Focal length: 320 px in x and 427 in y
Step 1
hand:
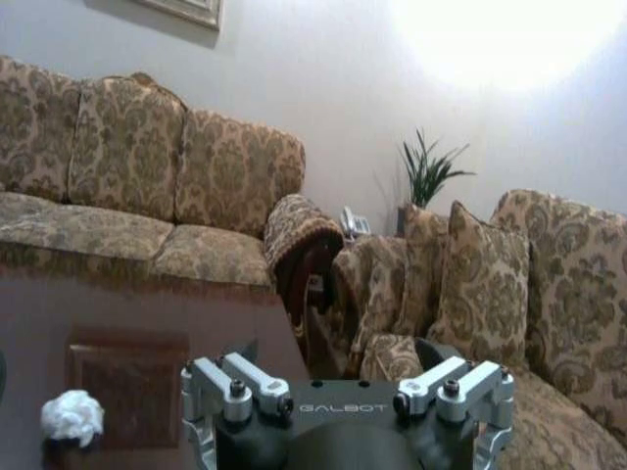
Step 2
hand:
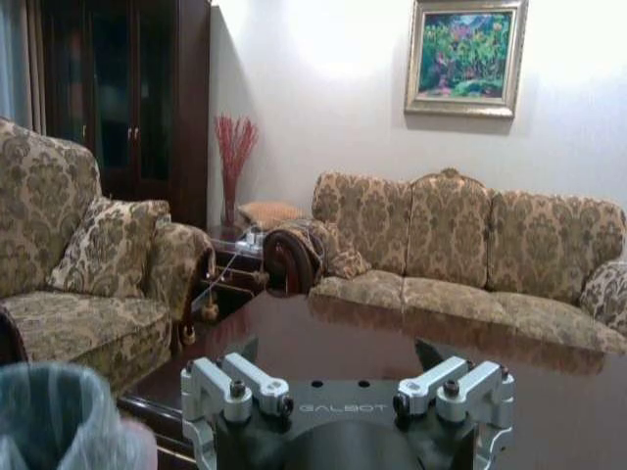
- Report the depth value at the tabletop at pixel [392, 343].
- I'd say 3.7 ft.
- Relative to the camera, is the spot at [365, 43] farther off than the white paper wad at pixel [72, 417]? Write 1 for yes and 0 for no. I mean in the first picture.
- 1
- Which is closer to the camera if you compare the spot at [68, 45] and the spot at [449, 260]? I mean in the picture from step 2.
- The spot at [449, 260], by the look of it.
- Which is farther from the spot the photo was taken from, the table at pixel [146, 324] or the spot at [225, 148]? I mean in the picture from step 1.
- That's the spot at [225, 148].
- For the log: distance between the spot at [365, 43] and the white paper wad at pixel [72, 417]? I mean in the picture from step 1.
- Approximately 8.0 ft.
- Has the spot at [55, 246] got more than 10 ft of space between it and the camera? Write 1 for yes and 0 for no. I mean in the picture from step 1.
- 0
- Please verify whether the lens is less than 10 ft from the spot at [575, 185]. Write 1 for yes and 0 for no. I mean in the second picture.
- 1
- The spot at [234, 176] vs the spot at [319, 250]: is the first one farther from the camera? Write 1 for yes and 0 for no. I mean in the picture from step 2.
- 1
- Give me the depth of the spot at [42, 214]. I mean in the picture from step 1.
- It's 4.8 ft away.
